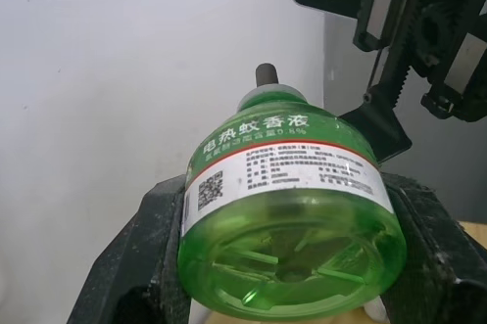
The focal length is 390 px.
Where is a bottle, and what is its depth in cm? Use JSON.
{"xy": [288, 218], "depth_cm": 6.0}
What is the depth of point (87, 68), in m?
0.30
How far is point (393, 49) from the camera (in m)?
0.14
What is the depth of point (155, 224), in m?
0.07
